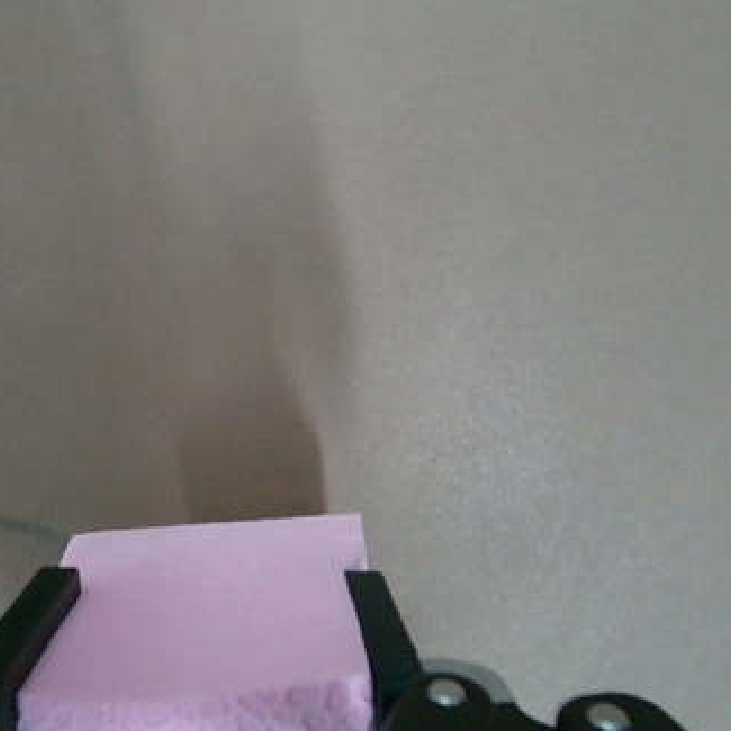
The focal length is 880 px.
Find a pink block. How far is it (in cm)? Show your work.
Location: (194, 705)
Edge pixels: (30, 680), (369, 680)
Span in the image = 369 - 30 = 339 px
Physical span: about 4.8 cm
Depth = focal length * physical span / span in the image = 880 * 4.8 / 339 = 12.5 cm
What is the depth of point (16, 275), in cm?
19.0
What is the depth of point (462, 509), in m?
0.200
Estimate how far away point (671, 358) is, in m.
0.193
